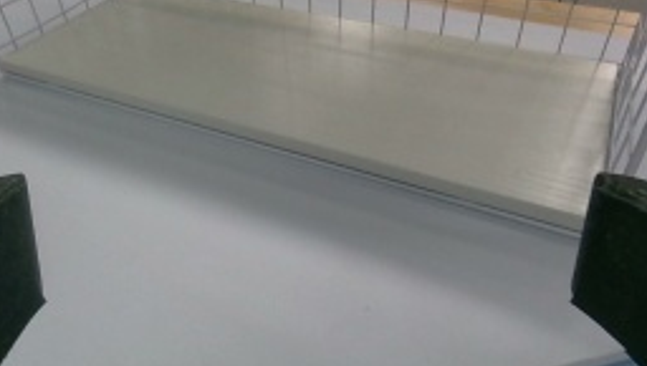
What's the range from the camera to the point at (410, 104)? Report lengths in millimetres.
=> 322 mm.
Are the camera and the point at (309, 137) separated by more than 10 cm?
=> Yes.
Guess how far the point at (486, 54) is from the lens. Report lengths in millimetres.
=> 364 mm.
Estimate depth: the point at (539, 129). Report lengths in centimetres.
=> 30 cm.
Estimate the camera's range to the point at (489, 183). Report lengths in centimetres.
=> 27 cm.
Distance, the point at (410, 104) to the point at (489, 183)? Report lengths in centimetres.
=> 7 cm.
